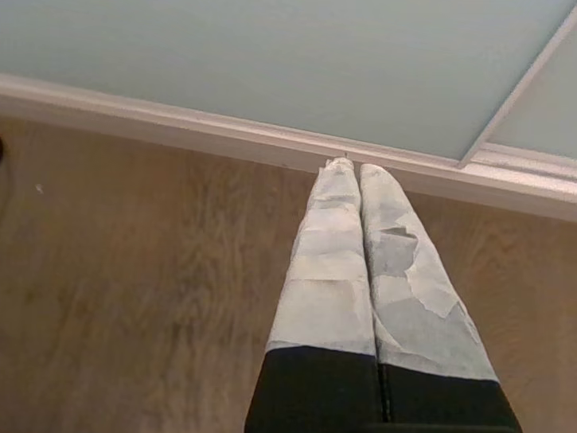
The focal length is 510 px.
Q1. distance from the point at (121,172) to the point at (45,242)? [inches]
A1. About 5.7 inches.

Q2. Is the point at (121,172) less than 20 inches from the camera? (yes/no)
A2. No.

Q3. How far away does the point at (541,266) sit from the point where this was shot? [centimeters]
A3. About 79.1 centimeters.

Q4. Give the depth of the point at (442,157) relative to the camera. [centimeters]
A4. About 74.9 centimeters.

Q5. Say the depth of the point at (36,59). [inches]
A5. About 27.8 inches.

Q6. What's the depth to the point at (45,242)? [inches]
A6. About 28.9 inches.

